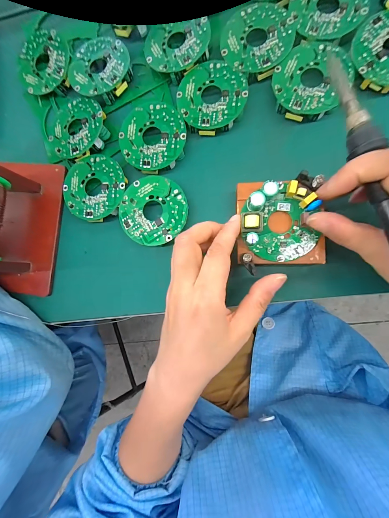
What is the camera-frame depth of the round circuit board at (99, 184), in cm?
22.9
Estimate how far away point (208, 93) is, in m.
0.208
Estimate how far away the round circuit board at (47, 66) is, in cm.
24.0
